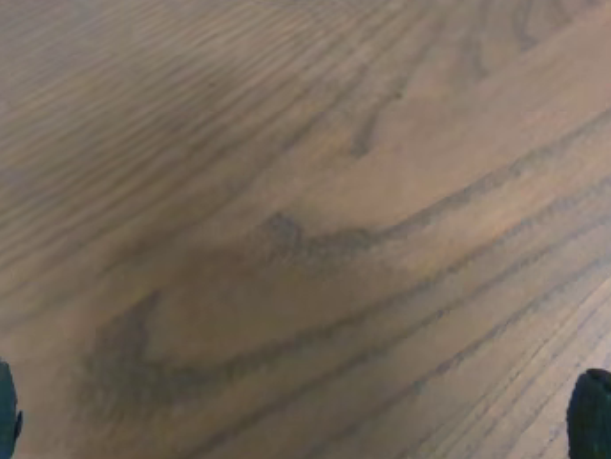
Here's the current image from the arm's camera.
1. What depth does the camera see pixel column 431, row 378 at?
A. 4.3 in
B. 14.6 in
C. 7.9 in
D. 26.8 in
C
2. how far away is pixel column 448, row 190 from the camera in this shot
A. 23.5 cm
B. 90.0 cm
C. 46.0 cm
A
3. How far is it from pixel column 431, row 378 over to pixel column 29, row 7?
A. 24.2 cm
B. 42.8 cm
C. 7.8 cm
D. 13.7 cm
A
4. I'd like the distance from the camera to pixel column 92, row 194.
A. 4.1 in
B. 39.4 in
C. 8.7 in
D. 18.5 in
C
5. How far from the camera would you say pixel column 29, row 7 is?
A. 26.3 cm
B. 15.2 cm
A
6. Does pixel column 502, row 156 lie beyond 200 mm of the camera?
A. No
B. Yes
B
